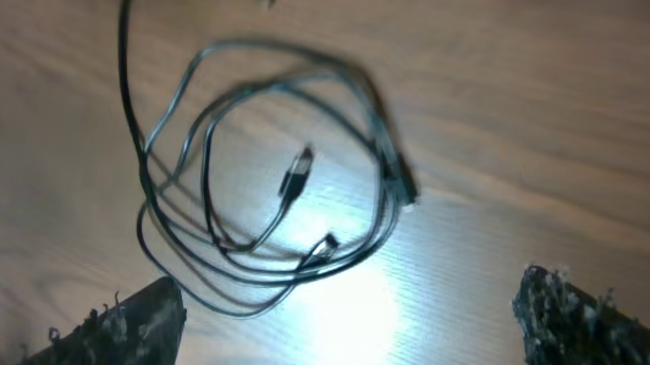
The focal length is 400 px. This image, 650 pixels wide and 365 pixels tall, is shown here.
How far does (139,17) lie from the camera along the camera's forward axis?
0.988 feet

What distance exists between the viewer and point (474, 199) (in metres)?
0.26

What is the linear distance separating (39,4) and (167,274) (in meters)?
0.25

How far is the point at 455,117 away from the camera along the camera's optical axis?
0.25 metres

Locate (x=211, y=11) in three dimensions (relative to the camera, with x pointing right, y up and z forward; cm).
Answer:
(-8.1, 12.3, 28.3)

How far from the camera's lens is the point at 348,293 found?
12.12 inches

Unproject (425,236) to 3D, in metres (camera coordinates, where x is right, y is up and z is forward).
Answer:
(0.071, -0.038, 0.278)

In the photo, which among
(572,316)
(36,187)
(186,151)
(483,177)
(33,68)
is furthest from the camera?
(36,187)

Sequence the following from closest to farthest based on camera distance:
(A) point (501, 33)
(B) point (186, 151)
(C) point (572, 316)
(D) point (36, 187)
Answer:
(C) point (572, 316), (A) point (501, 33), (B) point (186, 151), (D) point (36, 187)

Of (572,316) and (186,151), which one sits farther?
(186,151)

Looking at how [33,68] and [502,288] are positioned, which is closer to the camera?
[502,288]

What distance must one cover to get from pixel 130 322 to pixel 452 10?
0.24 meters

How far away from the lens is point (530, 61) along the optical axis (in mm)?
230

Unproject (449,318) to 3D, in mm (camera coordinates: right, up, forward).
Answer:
(91, -99, 288)

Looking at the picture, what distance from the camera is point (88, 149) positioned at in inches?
13.74

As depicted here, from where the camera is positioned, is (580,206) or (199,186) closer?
(580,206)

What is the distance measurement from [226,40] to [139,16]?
0.08 m

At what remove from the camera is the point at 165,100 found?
0.31 metres

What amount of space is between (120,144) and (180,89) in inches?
3.12

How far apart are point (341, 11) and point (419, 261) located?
0.18m

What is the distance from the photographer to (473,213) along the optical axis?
0.26 metres

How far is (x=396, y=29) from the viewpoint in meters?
0.25

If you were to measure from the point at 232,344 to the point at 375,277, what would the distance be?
151 millimetres
